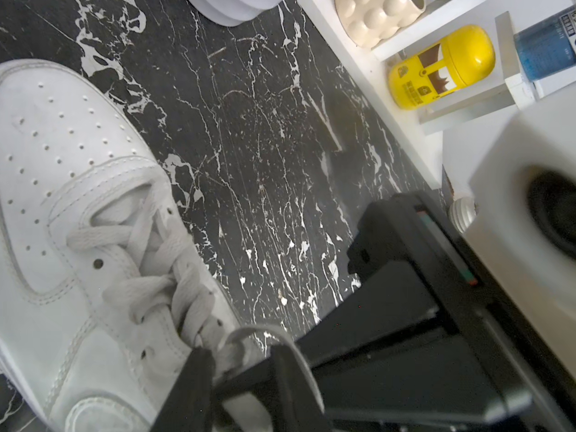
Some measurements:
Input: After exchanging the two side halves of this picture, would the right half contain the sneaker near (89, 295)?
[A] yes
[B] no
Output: A
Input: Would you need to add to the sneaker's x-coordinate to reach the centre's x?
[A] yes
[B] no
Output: A
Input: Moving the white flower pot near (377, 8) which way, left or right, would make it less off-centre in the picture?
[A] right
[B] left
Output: B
